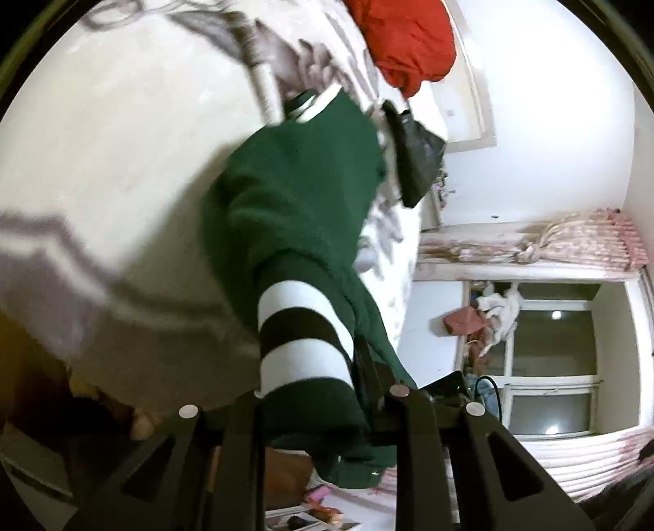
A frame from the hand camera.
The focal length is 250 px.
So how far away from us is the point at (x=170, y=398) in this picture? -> 20.4 centimetres
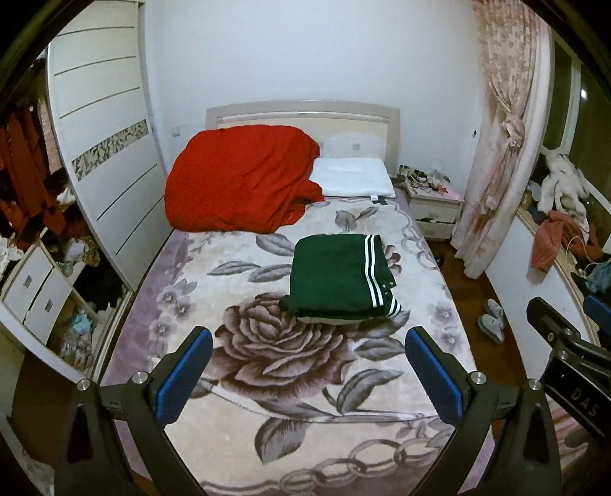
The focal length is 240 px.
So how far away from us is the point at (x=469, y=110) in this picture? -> 121.6 centimetres
